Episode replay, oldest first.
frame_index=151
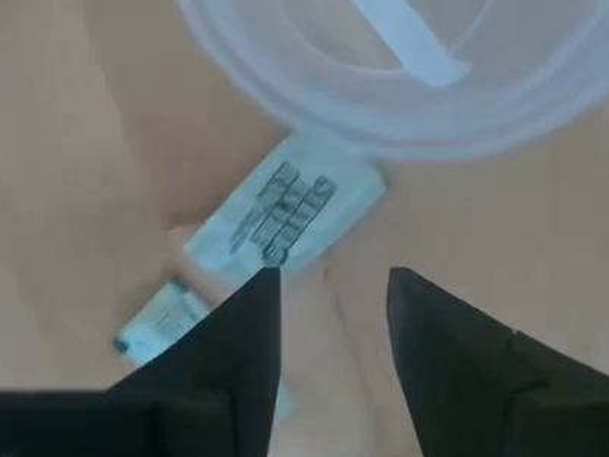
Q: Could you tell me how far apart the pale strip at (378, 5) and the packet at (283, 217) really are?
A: 67 mm
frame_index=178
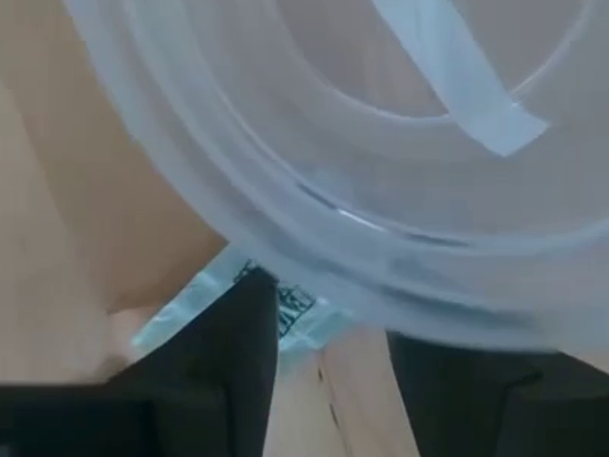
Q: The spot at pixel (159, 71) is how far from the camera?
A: 98 mm
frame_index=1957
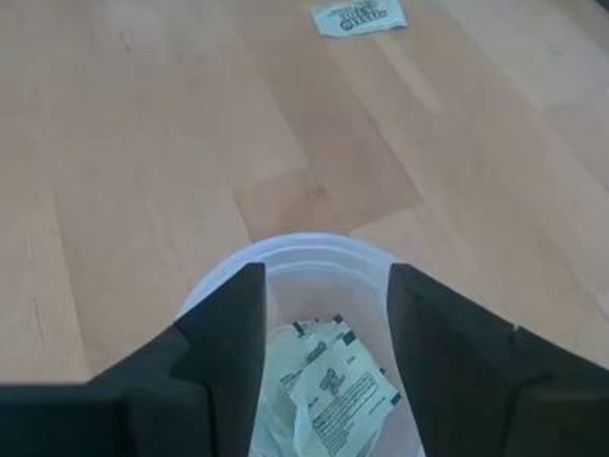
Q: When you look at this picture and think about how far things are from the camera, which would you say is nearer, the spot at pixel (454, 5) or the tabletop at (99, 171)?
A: the tabletop at (99, 171)
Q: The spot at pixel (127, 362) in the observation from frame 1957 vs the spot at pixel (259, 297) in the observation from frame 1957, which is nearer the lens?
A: the spot at pixel (127, 362) in the observation from frame 1957
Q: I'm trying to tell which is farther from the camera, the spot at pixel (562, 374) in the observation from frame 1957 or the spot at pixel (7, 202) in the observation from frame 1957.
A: the spot at pixel (7, 202) in the observation from frame 1957
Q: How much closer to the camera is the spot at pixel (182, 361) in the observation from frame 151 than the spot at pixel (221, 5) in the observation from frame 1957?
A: 277 mm
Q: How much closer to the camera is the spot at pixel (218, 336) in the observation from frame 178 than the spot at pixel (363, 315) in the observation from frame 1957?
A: 147 mm
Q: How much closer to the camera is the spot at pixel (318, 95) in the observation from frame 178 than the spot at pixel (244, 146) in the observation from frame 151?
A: 49 mm
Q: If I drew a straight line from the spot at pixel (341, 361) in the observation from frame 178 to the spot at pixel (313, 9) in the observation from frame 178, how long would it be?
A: 79 mm
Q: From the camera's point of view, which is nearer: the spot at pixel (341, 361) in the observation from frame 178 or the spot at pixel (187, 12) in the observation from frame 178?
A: the spot at pixel (187, 12) in the observation from frame 178
